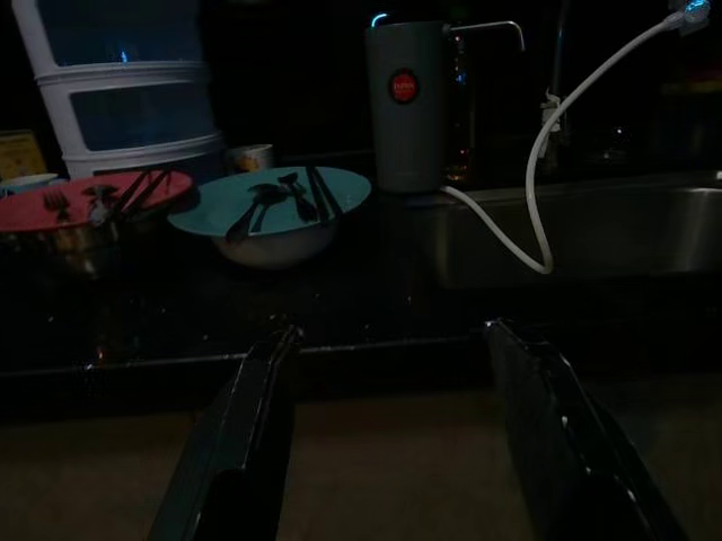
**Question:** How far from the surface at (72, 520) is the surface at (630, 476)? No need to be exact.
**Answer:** I'd say 53cm.

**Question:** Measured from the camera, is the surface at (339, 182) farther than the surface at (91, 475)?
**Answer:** yes

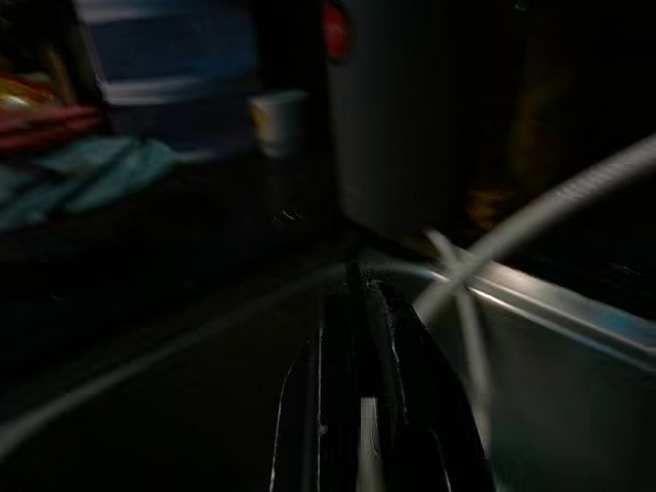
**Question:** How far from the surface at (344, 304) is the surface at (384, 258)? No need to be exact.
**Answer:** I'd say 29cm.

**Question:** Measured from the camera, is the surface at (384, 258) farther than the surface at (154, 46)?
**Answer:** no

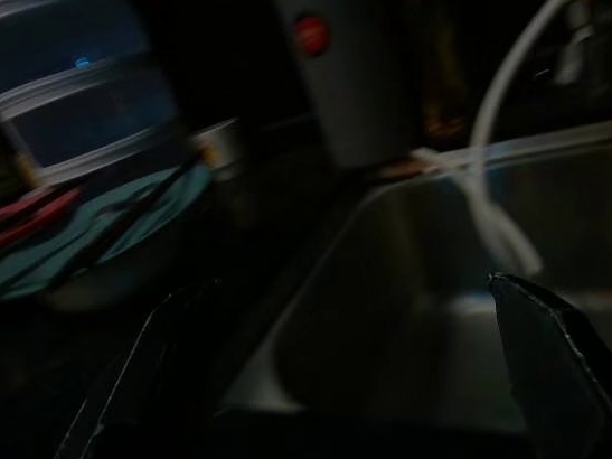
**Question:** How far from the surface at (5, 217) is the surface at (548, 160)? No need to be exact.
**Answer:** I'd say 63cm.

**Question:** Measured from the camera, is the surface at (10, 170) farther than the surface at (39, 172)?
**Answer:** yes

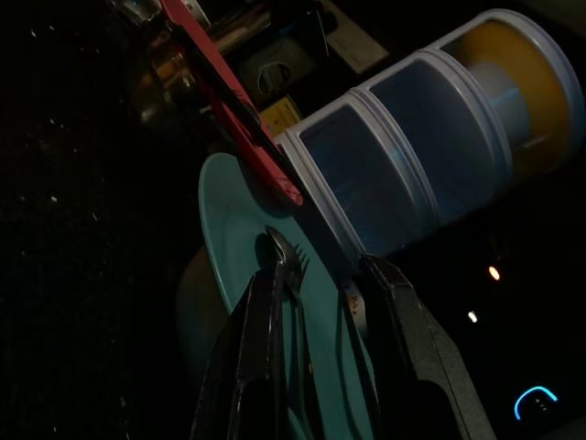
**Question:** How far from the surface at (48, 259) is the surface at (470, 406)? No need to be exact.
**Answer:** I'd say 16cm.

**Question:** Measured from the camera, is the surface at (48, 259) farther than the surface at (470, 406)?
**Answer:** yes

